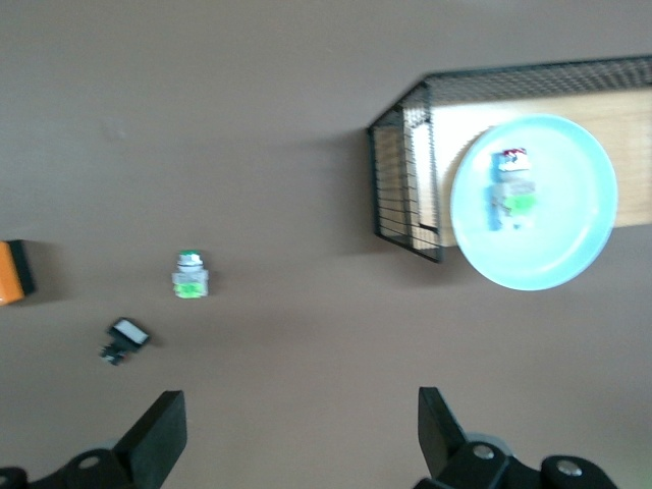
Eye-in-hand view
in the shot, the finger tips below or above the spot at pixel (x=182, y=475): above
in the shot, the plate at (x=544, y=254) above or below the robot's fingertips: above
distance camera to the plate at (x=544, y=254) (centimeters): 44.0
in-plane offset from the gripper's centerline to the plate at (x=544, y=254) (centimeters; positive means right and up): 25.1, 3.2
